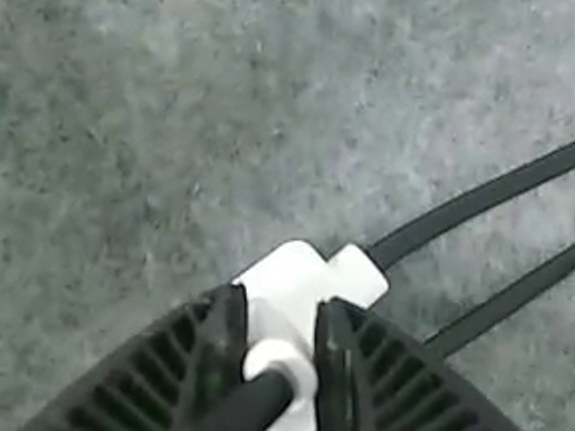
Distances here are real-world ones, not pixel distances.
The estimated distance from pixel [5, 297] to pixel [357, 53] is 0.085 meters.
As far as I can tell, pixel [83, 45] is 0.184 meters from the camera.
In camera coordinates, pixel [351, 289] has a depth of 0.172 meters.
